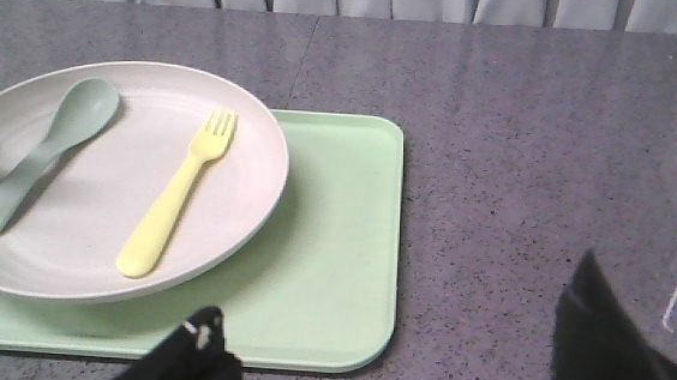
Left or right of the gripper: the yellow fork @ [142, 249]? left
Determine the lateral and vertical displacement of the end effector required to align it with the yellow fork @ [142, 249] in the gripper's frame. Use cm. left by 16.4, down by 11.1
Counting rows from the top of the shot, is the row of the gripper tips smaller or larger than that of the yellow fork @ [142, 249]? larger
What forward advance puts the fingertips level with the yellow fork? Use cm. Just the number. 25.8
